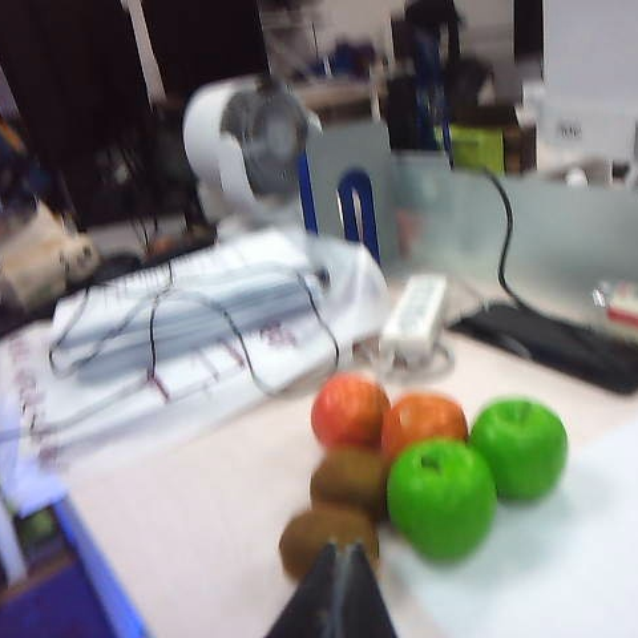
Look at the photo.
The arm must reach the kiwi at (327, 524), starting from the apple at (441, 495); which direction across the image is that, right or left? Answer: left
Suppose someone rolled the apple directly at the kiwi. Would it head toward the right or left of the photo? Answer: left
